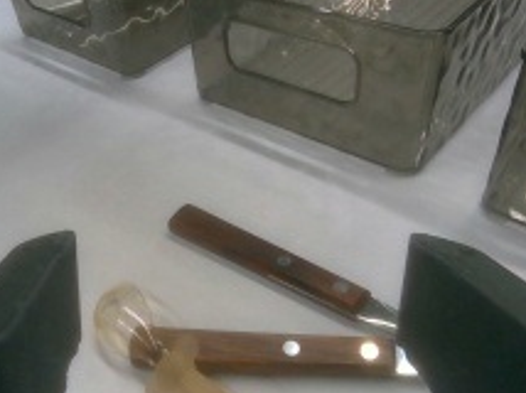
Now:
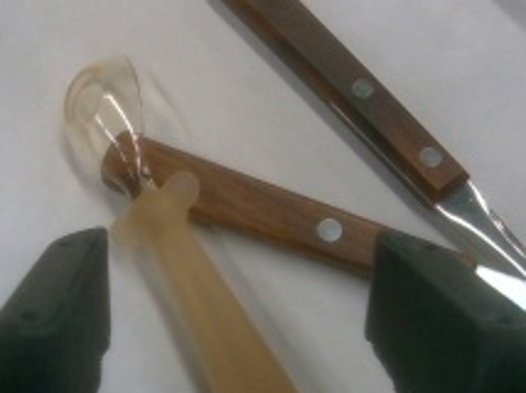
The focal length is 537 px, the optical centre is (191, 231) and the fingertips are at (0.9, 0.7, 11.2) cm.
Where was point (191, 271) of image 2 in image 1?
out of view
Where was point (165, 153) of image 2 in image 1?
[169, 332]
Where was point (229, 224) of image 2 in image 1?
[224, 365]
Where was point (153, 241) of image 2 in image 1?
[177, 386]
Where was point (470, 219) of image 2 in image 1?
[382, 317]
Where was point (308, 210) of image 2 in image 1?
[273, 339]
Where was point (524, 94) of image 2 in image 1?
[389, 237]
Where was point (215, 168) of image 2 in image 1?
[204, 332]
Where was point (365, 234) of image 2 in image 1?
[317, 343]
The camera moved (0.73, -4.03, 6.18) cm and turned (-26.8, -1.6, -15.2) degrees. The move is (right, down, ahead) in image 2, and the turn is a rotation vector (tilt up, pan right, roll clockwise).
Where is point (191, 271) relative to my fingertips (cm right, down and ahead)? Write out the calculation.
Match in image 1: out of view, so can't triangulate
Depth ≈ 12.8 cm
Right of the camera = (x − centre x) × depth / focal length = (191 − 191) × 12.8 / 537 = 0.0 cm
Down from the camera = (y − centre y) × depth / focal length = (271 − 231) × 12.8 / 537 = 1.0 cm
Offset = (right, down, depth) − fingertips = (0.0, 1.0, 12.8) − (0.9, 0.7, 11.2) = (-0.9, 0.3, 1.6) cm
Is that point where the fingertips would close? maybe
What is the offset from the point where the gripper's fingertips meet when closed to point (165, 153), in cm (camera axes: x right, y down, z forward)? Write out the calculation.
Match in image 1: (169, 332)
Lens distortion: small
Corrected for the turn = (169, 332) rotated by (26.8, 1.6, 15.2) degrees = (192, 71)
Shift in y = 71 − 153 = -82 px
Pixels from centre = 71 − 231 = -160 px
Depth = (focal length × move down − pixels from centre × move ahead) / shift = (537 × (-4.03) − (-160) × 6.18) / (-82) = (-2164.11 − (-988.8)) / (-82) = -1175.31 / (-82) = 14.3 cm
Right of the camera = (x − centre x) × depth / focal length = (165 − 191) × 14.3 / 537 = -0.7 cm
Down from the camera = (y − centre y) × depth / focal length = (153 − 231) × 14.3 / 537 = -2.1 cm
Offset = (right, down, depth) − fingertips = (-0.7, -2.1, 14.3) − (0.9, 0.7, 11.2) = (-1.6, -2.8, 3.1) cm
Is that point where the fingertips would close? no
